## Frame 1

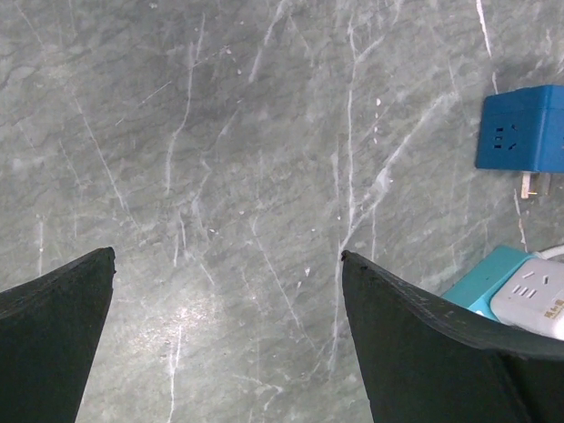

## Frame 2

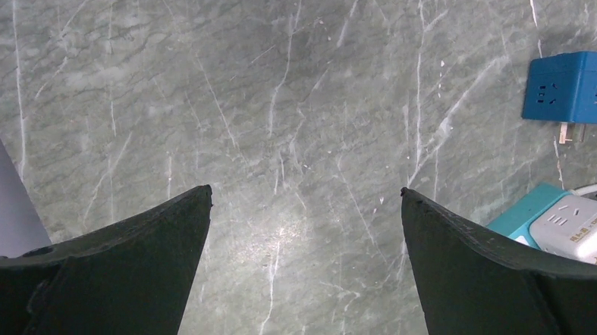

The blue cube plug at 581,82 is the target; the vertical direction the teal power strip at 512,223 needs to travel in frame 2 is up.
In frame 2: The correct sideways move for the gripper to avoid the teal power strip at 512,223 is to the left.
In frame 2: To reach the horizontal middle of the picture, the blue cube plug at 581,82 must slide left.
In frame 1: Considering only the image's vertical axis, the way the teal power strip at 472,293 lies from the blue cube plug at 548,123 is down.
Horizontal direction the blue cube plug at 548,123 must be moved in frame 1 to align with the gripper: left.
